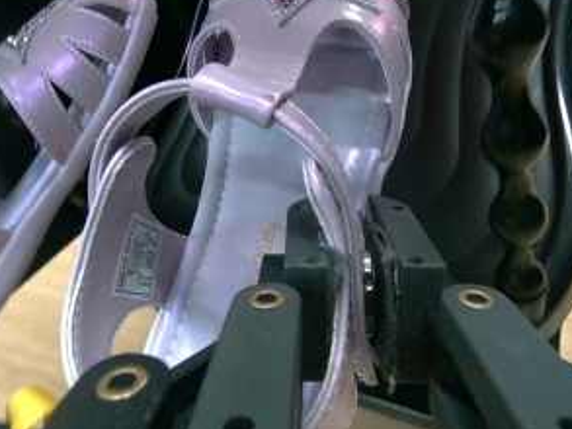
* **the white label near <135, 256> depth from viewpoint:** 13.4cm
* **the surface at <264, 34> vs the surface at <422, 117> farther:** the surface at <422, 117>
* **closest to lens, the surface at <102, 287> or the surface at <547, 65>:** the surface at <102, 287>
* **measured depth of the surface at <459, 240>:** 16.9cm
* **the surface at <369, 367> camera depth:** 8.8cm
